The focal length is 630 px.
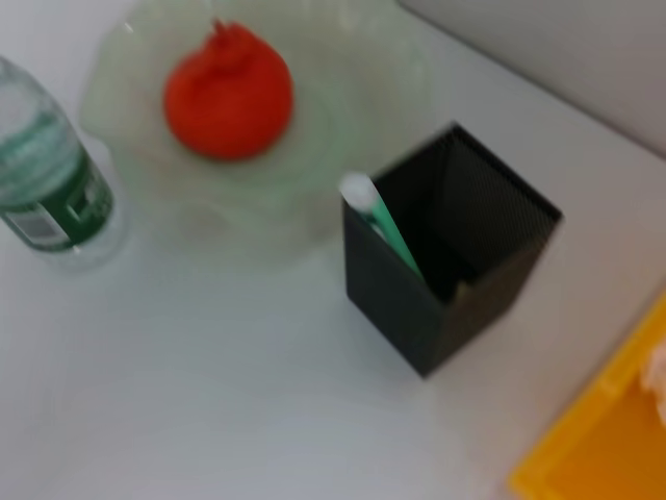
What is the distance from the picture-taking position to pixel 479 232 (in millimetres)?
340

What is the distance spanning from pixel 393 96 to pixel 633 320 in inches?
8.27

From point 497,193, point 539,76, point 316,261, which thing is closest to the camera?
point 497,193

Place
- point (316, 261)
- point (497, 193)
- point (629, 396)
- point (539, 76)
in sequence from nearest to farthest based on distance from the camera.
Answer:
point (497, 193), point (629, 396), point (316, 261), point (539, 76)

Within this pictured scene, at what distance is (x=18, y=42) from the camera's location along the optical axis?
1.631ft

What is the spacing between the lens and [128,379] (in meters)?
0.363

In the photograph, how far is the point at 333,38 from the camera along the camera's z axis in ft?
1.473

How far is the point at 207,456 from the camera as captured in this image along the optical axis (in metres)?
0.341

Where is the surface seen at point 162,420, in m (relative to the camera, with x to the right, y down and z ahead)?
(-0.098, 0.093, 0.351)

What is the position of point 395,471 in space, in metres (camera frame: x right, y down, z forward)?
(0.029, 0.115, 0.333)

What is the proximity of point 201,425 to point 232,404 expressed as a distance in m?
0.020

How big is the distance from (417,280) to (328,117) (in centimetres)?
21.1

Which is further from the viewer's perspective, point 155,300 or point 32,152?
point 155,300

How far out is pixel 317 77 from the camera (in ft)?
1.498

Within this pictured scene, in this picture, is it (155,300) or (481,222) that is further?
(155,300)

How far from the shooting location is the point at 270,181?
1.380ft

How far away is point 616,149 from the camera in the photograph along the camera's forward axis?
1.402 ft

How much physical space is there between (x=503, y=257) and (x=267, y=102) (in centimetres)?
18.1

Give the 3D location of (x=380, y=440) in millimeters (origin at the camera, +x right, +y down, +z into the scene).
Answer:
(22, 102, 341)

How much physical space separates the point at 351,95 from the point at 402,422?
0.752ft

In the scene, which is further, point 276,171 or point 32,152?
point 276,171

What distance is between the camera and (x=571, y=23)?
392 mm

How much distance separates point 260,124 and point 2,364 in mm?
210
